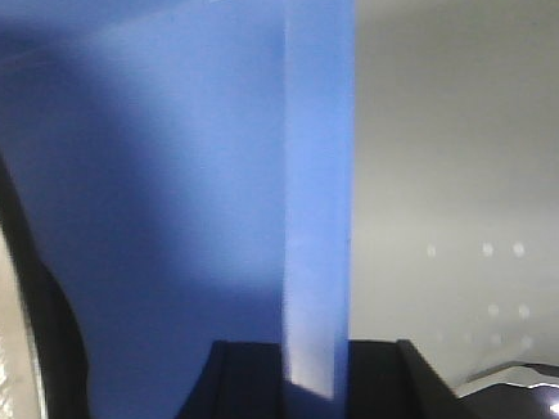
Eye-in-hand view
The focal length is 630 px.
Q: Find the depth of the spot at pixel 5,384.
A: It's roughly 16.2 cm from the lens.
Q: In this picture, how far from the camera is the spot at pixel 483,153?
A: It's roughly 97.1 cm from the lens.
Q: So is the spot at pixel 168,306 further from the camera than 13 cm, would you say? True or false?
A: true
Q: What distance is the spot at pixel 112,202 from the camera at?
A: The camera is 19.9 cm from the spot at pixel 112,202.
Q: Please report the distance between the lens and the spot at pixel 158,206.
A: It's about 19.5 cm away.
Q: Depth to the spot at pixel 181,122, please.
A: That's 19.6 cm.
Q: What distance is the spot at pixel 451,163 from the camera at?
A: It's 99.4 cm away.
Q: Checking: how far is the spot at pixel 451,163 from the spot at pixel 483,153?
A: Straight line: 5.1 cm.
